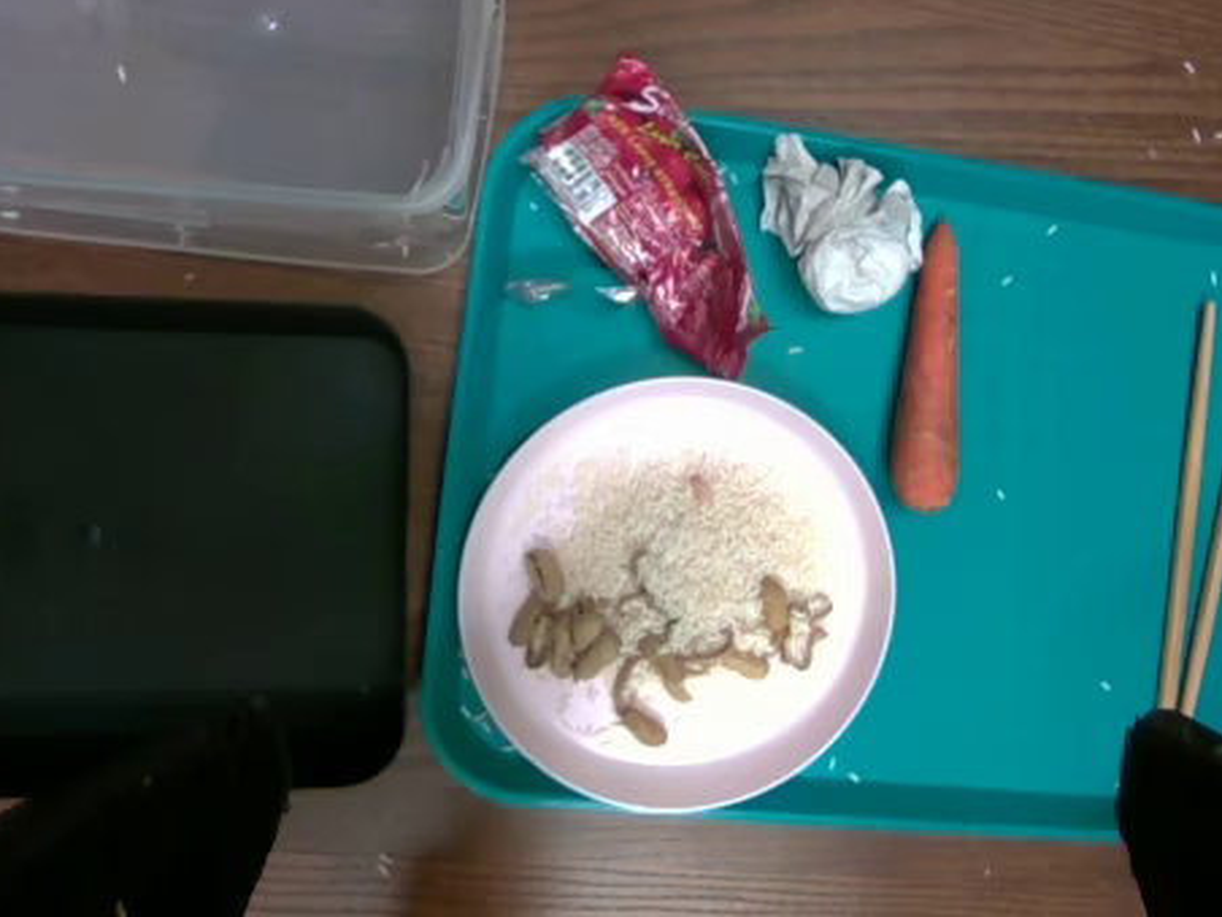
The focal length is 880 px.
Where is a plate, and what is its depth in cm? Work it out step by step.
Pixel: (752, 726)
Edges: (458, 595), (893, 595)
Size in the image = 893 - 458 = 435 px
Physical size ≈ 18.8 cm
Depth = focal length · physical size / size in the image = 880 · 18.8 / 435 = 38.0 cm
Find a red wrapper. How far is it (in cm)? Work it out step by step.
Pixel: (623, 160)
Edges: (579, 108), (760, 334)
Size in the image = √((760 - 579)² + (334 - 108)²) = 290 px
Physical size ≈ 12.0 cm
Depth = focal length · physical size / size in the image = 880 · 12.0 / 290 = 36.4 cm
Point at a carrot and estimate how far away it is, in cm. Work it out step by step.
Pixel: (928, 407)
Edges: (925, 250), (925, 512)
Size in the image = 512 - 250 = 262 px
Physical size ≈ 11.7 cm
Depth = focal length · physical size / size in the image = 880 · 11.7 / 262 = 39.3 cm
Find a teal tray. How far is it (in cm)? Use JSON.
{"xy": [982, 742], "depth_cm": 41.5}
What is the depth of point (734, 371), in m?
0.375
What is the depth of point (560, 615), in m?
0.377
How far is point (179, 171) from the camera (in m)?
0.357
